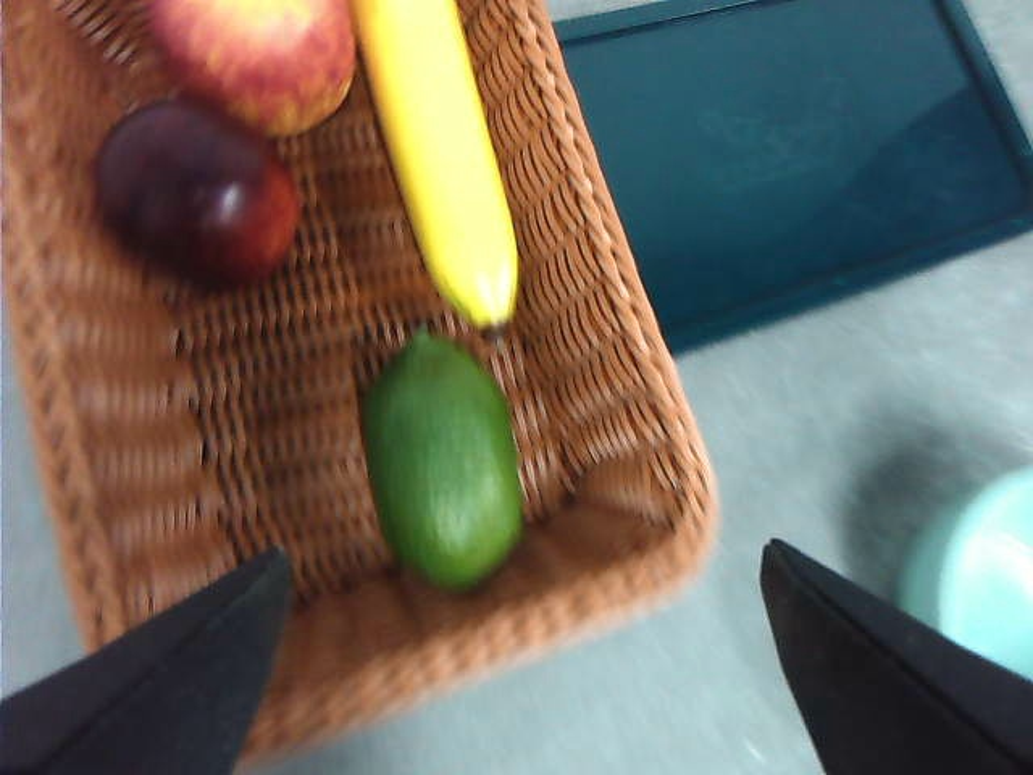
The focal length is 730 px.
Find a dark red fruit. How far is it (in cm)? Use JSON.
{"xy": [194, 184], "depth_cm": 22.8}
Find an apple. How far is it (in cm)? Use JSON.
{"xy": [257, 57], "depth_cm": 24.1}
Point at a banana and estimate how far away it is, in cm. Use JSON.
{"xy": [436, 154], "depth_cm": 26.6}
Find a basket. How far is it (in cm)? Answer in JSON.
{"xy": [630, 414], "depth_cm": 25.9}
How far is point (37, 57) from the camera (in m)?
0.25
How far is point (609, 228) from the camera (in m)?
0.26
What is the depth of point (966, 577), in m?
0.32
